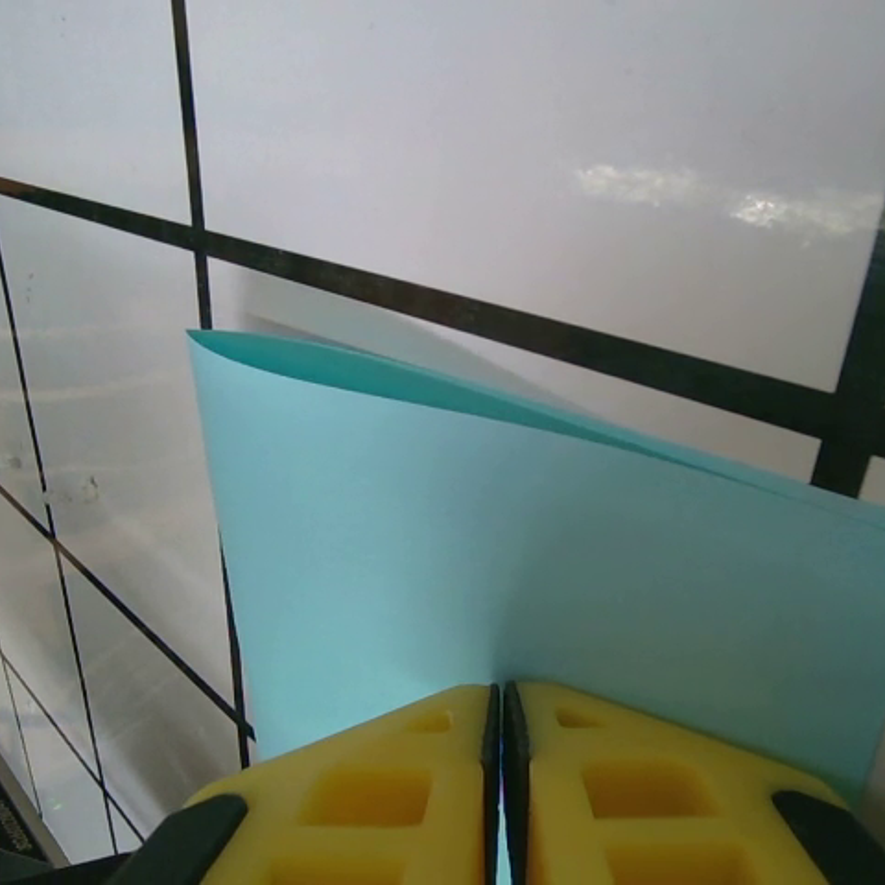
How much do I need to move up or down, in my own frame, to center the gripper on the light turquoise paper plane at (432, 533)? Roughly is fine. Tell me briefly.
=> Go 2 cm up.
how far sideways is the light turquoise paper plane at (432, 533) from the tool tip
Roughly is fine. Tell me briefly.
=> Best guess: 1 cm to the left.
